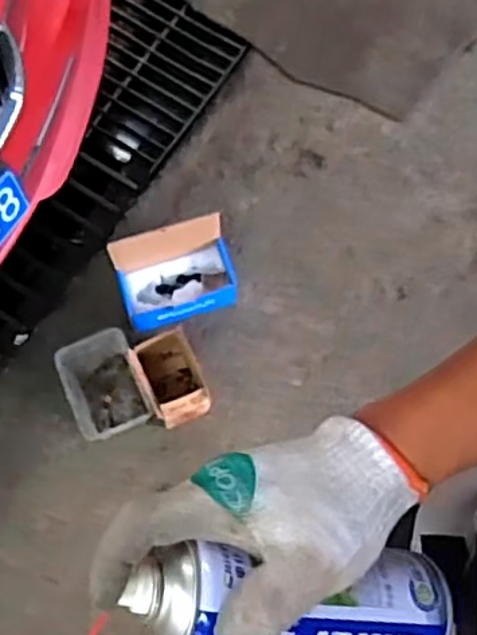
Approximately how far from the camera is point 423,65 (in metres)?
1.72

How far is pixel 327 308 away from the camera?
5.215 ft

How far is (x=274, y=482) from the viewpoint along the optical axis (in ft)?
1.24

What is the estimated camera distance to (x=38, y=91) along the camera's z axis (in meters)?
1.33

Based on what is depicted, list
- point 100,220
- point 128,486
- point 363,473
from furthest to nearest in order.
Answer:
point 100,220 > point 128,486 > point 363,473

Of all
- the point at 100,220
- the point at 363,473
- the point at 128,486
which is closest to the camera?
the point at 363,473

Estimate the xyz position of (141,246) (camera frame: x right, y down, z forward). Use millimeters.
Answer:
(-191, -137, 1460)

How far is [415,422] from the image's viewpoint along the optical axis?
415mm

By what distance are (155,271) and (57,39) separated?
480 millimetres

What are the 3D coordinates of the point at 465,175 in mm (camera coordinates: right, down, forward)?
(471, -297, 1658)

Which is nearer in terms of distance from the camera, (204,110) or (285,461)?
(285,461)

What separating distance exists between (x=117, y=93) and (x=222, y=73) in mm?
246

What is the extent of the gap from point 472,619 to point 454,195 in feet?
4.27

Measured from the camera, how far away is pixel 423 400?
42.0cm

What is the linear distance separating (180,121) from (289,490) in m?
1.48

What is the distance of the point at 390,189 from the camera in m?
1.66

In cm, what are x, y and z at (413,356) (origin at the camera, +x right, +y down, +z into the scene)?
(34.1, 8.0, 154.3)

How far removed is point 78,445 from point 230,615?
47.50 inches

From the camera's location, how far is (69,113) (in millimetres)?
1453

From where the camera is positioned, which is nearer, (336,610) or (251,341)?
(336,610)

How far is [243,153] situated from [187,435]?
63.1 centimetres

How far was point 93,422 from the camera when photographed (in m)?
1.48

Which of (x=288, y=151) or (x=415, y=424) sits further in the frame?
(x=288, y=151)
